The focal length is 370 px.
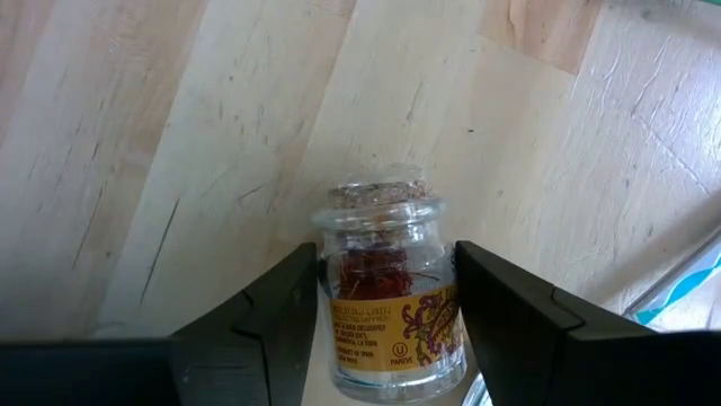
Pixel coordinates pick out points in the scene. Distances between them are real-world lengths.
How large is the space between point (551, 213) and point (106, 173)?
0.15 m

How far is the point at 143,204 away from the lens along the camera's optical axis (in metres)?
0.12

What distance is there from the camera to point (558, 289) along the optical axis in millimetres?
74

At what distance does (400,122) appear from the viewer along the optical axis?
0.12 m

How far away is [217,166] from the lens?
11.8cm

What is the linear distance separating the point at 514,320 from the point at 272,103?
0.09 m

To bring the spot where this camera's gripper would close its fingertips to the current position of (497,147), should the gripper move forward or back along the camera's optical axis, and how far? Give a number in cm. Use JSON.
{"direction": "forward", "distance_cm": 1.9}

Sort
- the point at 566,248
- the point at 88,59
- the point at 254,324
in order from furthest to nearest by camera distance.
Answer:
the point at 566,248 > the point at 88,59 > the point at 254,324

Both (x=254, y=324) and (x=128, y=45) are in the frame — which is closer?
(x=254, y=324)

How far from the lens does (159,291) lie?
0.12m

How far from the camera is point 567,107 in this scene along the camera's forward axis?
13.1 centimetres

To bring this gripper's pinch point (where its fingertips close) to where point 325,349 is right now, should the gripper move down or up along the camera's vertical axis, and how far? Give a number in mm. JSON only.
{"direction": "down", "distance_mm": 32}

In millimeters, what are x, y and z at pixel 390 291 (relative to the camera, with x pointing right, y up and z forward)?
(7, -21, 88)

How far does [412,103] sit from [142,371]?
4.28 inches

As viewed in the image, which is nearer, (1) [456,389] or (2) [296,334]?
(2) [296,334]

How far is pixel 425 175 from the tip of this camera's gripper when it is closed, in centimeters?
3.5

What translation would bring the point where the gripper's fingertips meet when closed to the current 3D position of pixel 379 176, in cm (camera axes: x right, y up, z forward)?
(-0.4, 2.7, 1.5)

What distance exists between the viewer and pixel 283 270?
85 mm

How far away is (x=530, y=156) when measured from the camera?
0.13m

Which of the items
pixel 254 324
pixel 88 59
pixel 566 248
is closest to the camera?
pixel 254 324

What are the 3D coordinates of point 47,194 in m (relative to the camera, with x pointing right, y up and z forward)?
(-0.096, 0.002, 0.112)

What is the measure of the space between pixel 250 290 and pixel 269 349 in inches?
0.62

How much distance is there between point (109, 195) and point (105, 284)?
2.9 centimetres

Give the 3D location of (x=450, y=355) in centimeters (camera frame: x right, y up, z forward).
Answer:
(2.3, -3.8, 9.1)

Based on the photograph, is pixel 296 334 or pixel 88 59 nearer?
pixel 296 334

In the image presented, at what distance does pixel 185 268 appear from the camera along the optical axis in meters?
0.12

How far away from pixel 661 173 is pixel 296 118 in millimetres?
136
